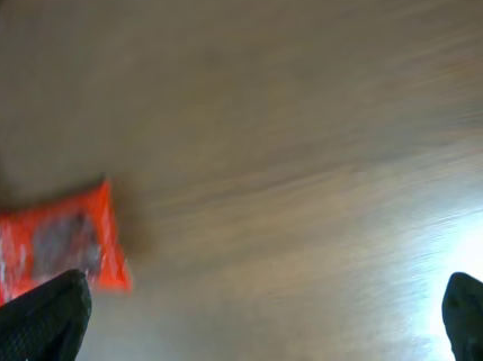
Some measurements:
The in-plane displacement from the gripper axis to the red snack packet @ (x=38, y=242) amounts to 0.237 m left and 0.167 m down.
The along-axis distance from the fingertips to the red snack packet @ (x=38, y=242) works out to 0.234 m.
